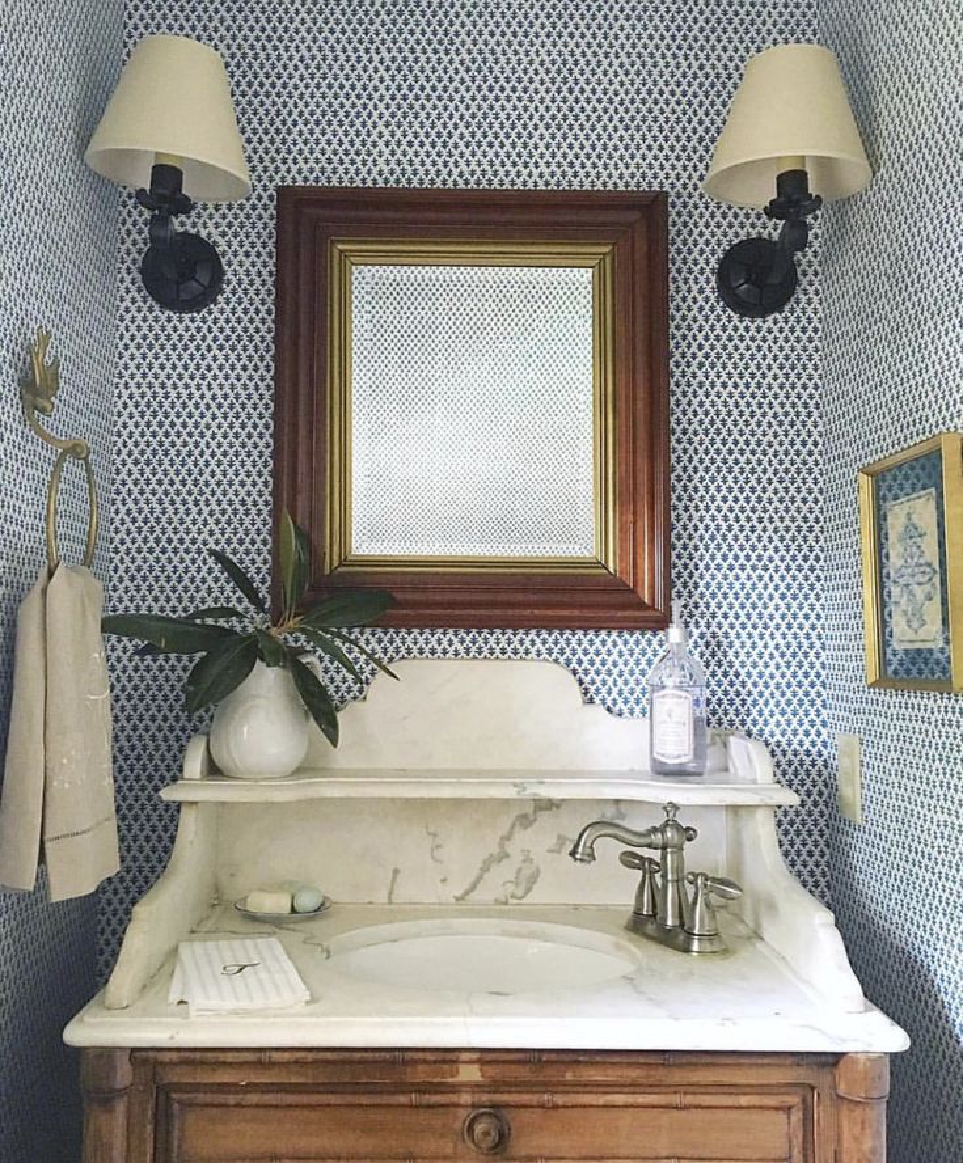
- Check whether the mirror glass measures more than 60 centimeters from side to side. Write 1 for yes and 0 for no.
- 0
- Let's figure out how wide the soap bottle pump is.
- It's about 6 centimeters across.
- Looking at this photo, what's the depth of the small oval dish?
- Its depth is about 180 centimeters.
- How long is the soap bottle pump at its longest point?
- Somewhere around 19 centimeters.
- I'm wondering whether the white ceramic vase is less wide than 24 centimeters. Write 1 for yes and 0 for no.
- 1
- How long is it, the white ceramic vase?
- close to 15 centimeters
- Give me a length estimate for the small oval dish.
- 10 centimeters end to end.
